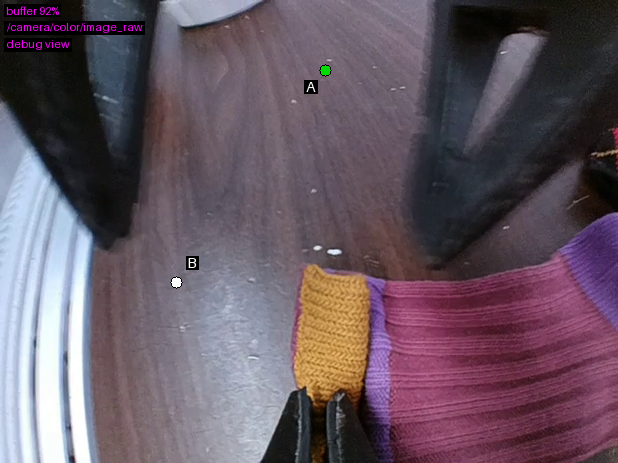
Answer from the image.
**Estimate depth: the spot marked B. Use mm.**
135 mm.

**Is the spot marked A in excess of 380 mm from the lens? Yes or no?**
No.

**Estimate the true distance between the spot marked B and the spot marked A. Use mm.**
154 mm.

